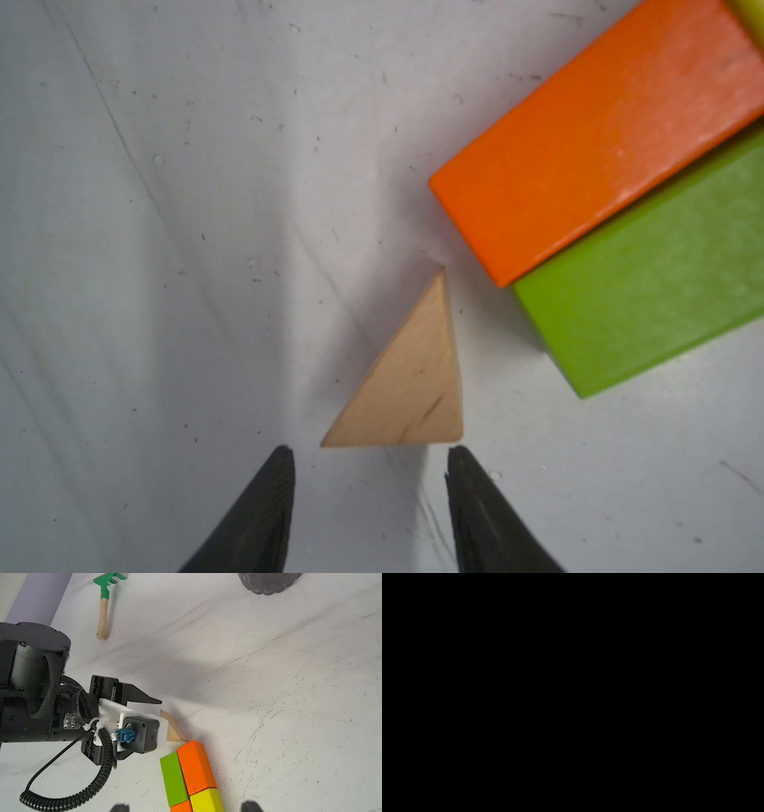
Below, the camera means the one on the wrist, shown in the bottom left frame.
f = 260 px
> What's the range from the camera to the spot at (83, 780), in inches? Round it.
Its depth is about 19 inches.
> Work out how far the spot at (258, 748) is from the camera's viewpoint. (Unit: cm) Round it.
Its depth is about 35 centimeters.
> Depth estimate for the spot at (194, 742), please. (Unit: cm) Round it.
I'd estimate 36 centimeters.
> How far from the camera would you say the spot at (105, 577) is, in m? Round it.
I'd estimate 0.57 meters.
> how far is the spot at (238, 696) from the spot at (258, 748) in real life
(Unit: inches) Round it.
3 inches
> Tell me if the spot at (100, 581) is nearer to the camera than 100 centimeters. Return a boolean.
True
